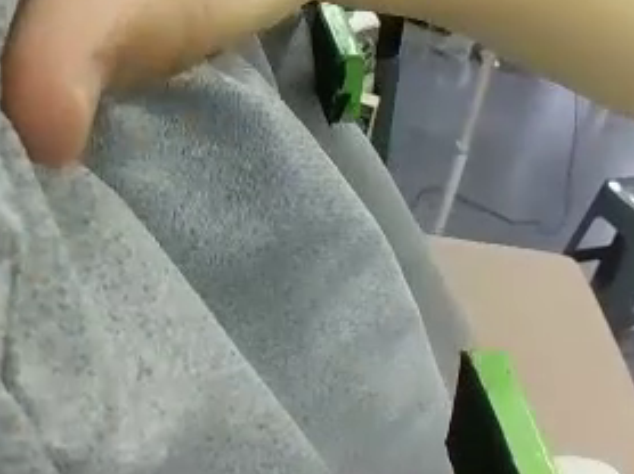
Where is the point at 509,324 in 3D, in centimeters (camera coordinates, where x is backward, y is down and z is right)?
(-82.9, 9.1, 19.6)

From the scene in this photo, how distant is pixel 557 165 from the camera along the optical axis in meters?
3.357

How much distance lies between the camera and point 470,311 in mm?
838

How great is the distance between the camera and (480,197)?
2.987 metres

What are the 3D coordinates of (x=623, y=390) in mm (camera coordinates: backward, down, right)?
(-770, 155, 302)

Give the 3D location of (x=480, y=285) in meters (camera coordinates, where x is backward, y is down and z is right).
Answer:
(-0.876, 0.054, 0.174)

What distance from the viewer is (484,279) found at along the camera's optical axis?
889 millimetres

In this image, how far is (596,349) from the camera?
2.680ft

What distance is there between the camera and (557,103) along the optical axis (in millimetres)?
3986

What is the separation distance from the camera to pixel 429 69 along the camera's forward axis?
13.173 feet

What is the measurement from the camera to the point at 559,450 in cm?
68.5

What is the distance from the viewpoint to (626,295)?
226.5 centimetres
